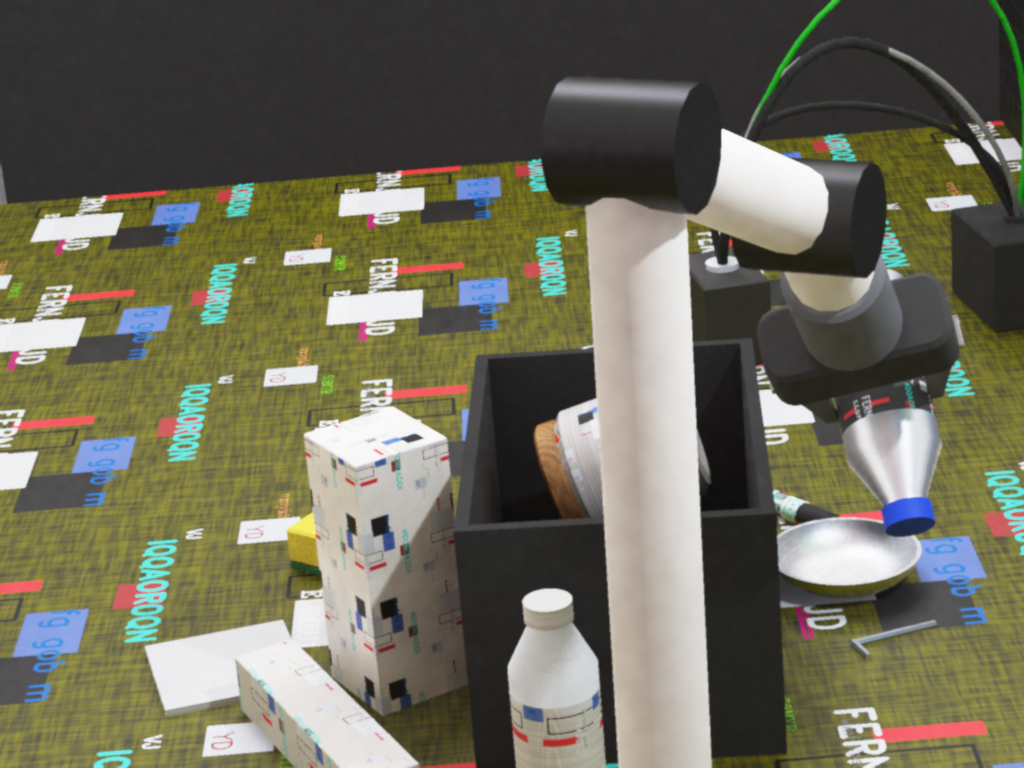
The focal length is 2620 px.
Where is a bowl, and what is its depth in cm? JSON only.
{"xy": [845, 557], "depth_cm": 192.5}
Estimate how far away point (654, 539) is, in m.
1.240
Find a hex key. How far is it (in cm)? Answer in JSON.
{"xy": [888, 635], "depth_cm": 181.1}
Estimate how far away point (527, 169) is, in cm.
288.6
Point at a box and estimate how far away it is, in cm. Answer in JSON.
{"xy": [387, 558], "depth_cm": 173.2}
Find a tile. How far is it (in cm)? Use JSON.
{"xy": [207, 666], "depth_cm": 184.3}
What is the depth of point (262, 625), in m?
1.895
